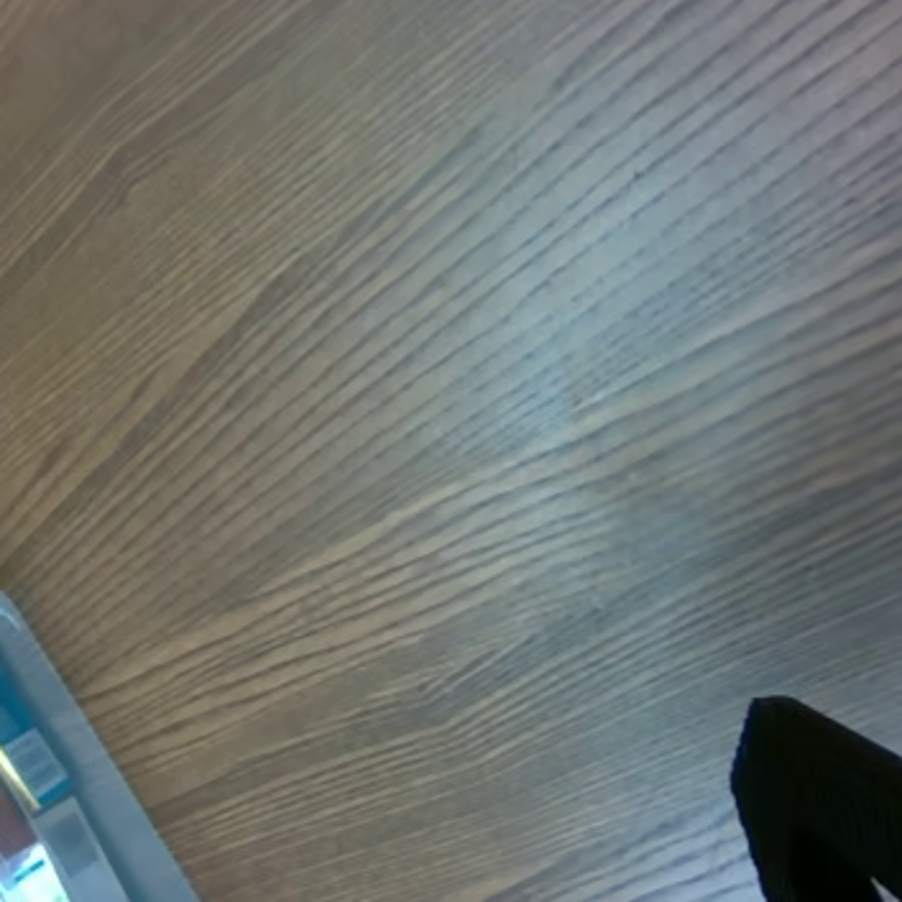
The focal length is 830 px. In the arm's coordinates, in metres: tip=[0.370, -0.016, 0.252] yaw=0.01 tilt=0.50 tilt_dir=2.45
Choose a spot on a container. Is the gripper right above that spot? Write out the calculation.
Container: pixel (49, 836)
Spot straight below the gripper: (583, 455)
Gap right in the image: about -0.249 m
Gap up in the image: about -0.207 m
Image right, in the arm's axes = (cos(yaw), sin(yaw)) = (cos(0.01), sin(0.01)) = (1.000, 0.010)
Image up, in the arm's axes = (-sin(yaw), cos(yaw)) = (-0.010, 1.000)
Move = gap right * image right + gap up * image up = -0.249 * (1.000, 0.010) + (-0.207) * (-0.010, 1.000) = (-0.247, -0.209) m
Goal = tip + move = (0.370, -0.016) + (-0.247, -0.209) = (0.123, -0.225) m
Distance to move = sqrt((-0.247)^2 + (-0.209)^2) = 0.324 m
Lined up (within 0.02 m)? 0.324 >= 0.02, so no
